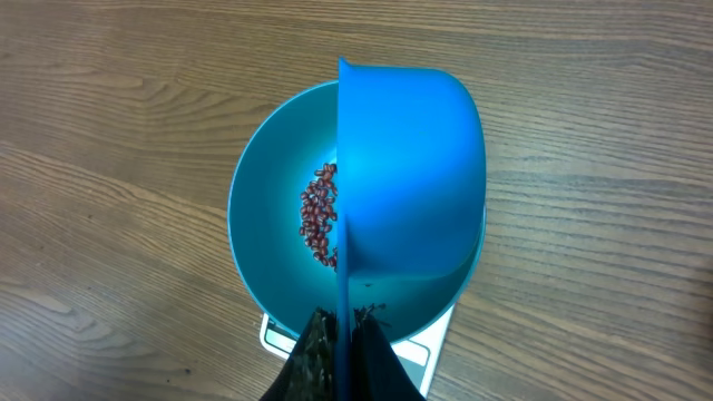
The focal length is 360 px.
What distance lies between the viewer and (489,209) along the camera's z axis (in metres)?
0.291

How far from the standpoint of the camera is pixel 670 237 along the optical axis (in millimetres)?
252

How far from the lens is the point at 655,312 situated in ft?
0.822

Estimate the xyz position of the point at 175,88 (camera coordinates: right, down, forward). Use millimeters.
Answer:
(-202, -125, 408)

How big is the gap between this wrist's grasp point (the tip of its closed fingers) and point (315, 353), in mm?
29

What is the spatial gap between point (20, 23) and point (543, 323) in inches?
29.39

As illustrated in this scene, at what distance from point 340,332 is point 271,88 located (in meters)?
0.334

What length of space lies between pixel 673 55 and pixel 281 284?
1.088 feet

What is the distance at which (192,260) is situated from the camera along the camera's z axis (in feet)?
1.238

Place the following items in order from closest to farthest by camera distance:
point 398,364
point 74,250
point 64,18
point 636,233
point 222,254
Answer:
point 398,364 < point 636,233 < point 222,254 < point 74,250 < point 64,18

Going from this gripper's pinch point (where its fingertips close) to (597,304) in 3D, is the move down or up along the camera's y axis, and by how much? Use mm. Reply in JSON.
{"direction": "down", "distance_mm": 43}

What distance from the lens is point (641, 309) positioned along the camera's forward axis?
253mm

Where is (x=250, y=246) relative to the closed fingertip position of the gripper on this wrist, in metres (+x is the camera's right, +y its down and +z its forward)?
(-0.073, -0.001, 0.160)

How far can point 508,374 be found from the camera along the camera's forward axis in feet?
0.904

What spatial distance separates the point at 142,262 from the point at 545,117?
0.425m

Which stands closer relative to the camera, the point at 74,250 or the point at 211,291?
the point at 211,291

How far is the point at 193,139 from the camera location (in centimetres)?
39.2

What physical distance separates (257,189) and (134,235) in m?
0.229

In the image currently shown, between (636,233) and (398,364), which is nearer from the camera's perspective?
(398,364)

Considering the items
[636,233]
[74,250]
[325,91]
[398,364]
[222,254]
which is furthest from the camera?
[74,250]

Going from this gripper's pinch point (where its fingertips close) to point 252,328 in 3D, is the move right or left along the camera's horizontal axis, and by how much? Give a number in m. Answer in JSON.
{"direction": "left", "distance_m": 0.097}

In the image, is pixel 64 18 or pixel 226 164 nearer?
pixel 226 164

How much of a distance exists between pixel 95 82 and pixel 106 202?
6.14 inches

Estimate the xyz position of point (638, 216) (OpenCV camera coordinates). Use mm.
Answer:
(207, 13, 259)

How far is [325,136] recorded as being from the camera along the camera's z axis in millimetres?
282

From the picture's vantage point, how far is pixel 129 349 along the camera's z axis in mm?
392

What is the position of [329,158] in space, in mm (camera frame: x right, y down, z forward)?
(-20, -33, 295)
